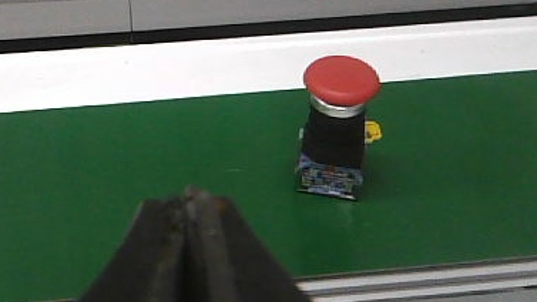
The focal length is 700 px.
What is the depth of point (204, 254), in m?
0.091
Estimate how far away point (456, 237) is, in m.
0.366
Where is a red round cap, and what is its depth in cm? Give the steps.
Position in the image: (339, 80)
Edge pixels: (304, 81), (379, 81)
Size in the image = 379 − 304 = 75 px
Physical size ≈ 3.9 cm
Distance = focal length × physical size / size in the image = 700 × 3.9 / 75 = 36.4 cm
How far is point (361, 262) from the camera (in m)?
0.356
